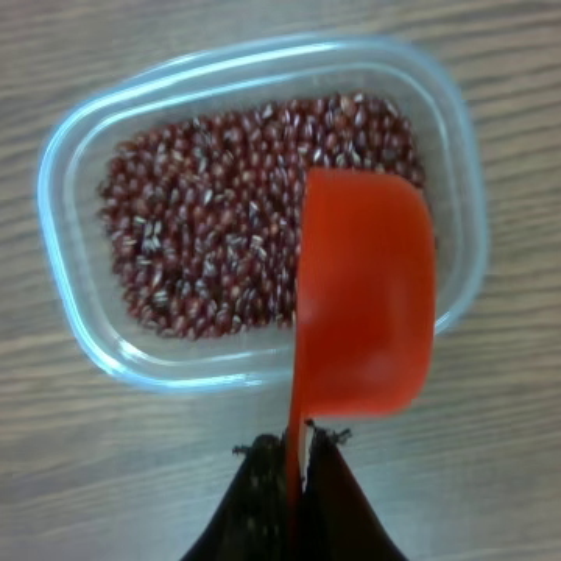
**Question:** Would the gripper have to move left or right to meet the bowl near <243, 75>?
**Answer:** Left

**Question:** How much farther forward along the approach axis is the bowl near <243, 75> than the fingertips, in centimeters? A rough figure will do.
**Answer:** ~12 cm

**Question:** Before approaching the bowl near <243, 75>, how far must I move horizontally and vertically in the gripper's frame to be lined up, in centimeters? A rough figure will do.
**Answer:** Left by 2 cm and up by 6 cm

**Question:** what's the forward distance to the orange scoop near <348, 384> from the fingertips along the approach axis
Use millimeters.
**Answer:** ~9 mm

